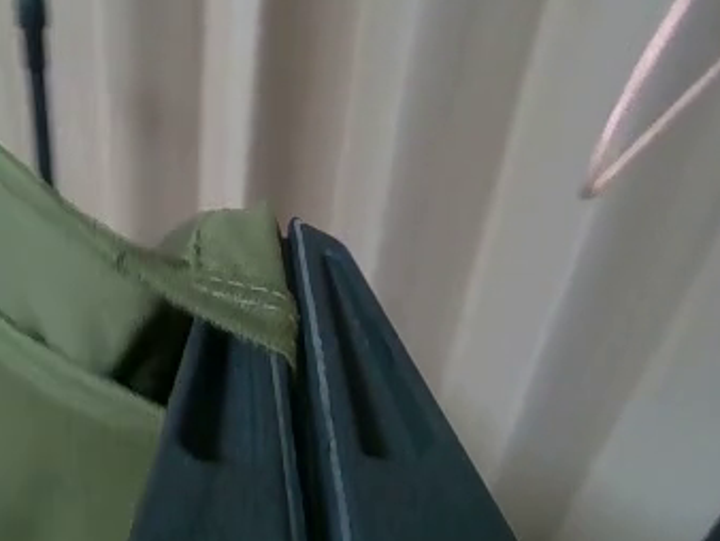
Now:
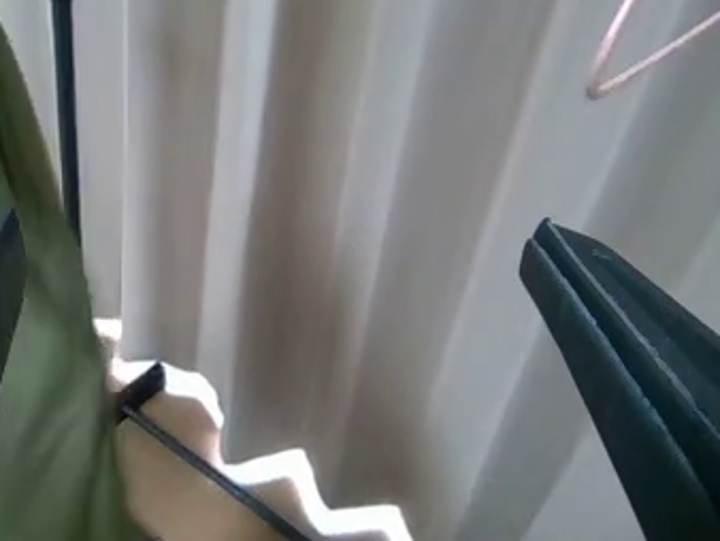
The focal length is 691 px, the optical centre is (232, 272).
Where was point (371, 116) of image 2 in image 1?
[351, 175]
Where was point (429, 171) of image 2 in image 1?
[411, 227]
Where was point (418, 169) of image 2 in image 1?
[401, 225]
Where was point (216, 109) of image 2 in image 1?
[195, 168]
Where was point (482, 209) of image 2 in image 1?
[466, 263]
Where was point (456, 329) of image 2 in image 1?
[448, 380]
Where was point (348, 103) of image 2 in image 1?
[327, 162]
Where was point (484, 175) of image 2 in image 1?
[466, 230]
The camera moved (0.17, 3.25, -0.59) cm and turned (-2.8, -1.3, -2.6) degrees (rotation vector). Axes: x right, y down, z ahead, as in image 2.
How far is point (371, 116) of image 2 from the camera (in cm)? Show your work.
In image 1: (351, 175)
Lens distortion: small
Without the rotation = (351, 175) rotated by (2.8, 1.3, 2.6) degrees = (373, 146)
Shift in y = 146 - 116 = 30 px
Pixels from centre = 146 - 272 = -126 px
Depth = (focal length * move down - pixels from centre * move ahead) / shift = (691 * 3.25 - (-126) * (-0.59)) / 30 = (2245.75 - 74.34) / 30 = 2171.41 / 30 = 72.4 cm
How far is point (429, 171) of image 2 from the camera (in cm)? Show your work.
In image 1: (411, 227)
Lens distortion: small
Without the rotation = (411, 227) rotated by (2.8, 1.3, 2.6) degrees = (431, 201)
Shift in y = 201 - 171 = 30 px
Pixels from centre = 201 - 272 = -71 px
Depth = (focal length * move down - pixels from centre * move ahead) / shift = (691 * 3.25 - (-71) * (-0.59)) / 30 = (2245.75 - 41.89) / 30 = 2203.86 / 30 = 73.5 cm
